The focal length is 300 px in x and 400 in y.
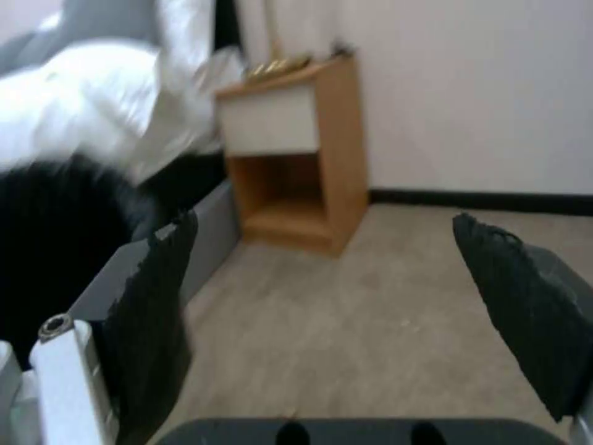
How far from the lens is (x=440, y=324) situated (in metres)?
0.685

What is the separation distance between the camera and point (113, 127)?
758 mm

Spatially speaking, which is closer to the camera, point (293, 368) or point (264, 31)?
point (293, 368)

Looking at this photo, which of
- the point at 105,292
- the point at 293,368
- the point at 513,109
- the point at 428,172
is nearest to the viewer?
the point at 105,292

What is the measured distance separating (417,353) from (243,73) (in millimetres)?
984

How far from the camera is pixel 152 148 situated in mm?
832

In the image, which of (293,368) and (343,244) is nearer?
(293,368)

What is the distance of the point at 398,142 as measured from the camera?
3.466 ft

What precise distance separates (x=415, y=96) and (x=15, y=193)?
0.996 metres

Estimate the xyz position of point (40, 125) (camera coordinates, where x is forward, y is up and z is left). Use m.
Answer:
(0.651, 0.160, 0.558)

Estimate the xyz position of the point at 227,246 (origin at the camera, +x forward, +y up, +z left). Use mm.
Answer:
(1097, -64, 252)

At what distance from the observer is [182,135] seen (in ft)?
2.943

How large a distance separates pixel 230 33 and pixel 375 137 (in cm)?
65.7

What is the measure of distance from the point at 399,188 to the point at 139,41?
945mm

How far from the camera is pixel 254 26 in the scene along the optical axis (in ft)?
3.954

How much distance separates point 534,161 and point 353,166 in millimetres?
522

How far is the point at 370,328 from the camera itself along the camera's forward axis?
2.378 feet

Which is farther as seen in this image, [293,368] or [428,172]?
[428,172]

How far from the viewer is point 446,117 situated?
95.0 centimetres

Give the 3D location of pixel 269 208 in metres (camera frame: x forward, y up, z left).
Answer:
(1.180, 0.042, 0.108)

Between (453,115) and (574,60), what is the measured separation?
0.922 ft

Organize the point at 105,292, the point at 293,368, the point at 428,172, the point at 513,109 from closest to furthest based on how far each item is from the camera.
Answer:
the point at 105,292 → the point at 293,368 → the point at 513,109 → the point at 428,172

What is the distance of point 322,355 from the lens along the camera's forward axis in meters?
0.697
